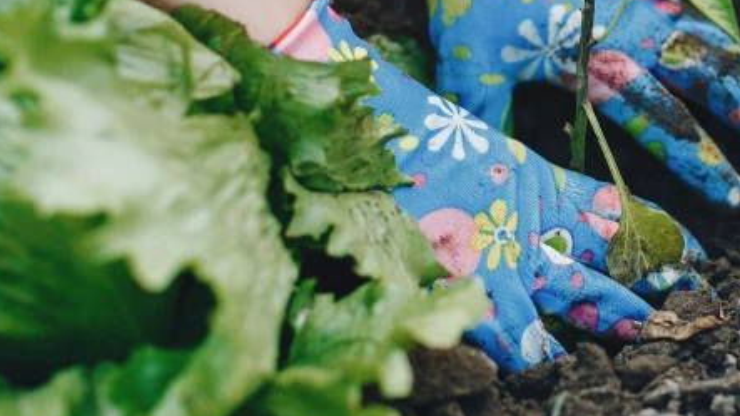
Tell which is farther away: the green leaf at pixel (306, 111) or the glove finger at pixel (662, 127).
A: the glove finger B: the green leaf
A
Can you estimate how far the blue gardening glove at pixel (500, 213) is from the green leaf at pixel (306, 111)?
A: 10 cm B: 5 cm
A
Distance of the plant stem at pixel (583, 57) from the lens?
A: 61 cm B: 36 cm C: 12 cm D: 21 cm
A
